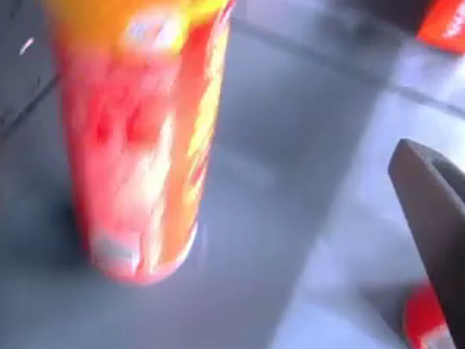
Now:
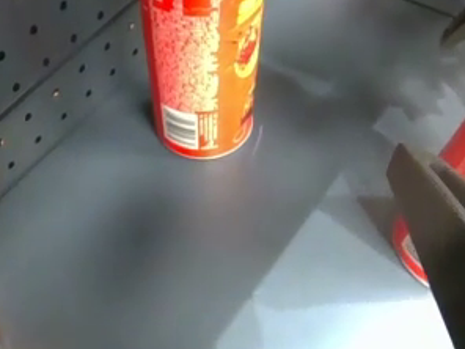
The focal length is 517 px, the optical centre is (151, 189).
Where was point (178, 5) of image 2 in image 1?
[119, 134]
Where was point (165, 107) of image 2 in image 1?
[99, 236]
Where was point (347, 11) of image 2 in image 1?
[280, 82]
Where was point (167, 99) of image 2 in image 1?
[101, 228]
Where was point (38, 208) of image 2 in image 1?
out of view
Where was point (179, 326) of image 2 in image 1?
out of view
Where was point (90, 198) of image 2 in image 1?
out of view
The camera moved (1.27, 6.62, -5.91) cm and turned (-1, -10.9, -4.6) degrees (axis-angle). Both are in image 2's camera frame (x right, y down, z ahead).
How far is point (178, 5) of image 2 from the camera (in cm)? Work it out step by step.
Same point in image 1: (119, 134)
Lens distortion: small
Without the rotation = (119, 134) rotated by (1, 10.9, 4.6) degrees = (223, 126)
Disparity in y = 126 - 5 = 121 px
Pixels from centre = 126 - 189 = -63 px
Depth = (focal length · move down - pixels from centre · move ahead) / disparity = (517 · 6.62 - (-63) · (-5.91)) / 121 = (3422.54 - 372.33) / 121 = 3050.21 / 121 = 25.2 cm
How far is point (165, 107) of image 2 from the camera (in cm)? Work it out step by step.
Same point in image 1: (99, 236)
Lens distortion: small
Without the rotation = (99, 236) rotated by (1, 10.9, 4.6) degrees = (194, 226)
Disparity in y = 226 - 107 = 119 px
Pixels from centre = 226 - 189 = 37 px
Depth = (focal length · move down - pixels from centre · move ahead) / disparity = (517 · 6.62 - 37 · (-5.91)) / 119 = (3422.54 - (-218.67)) / 119 = 3641.21 / 119 = 30.6 cm
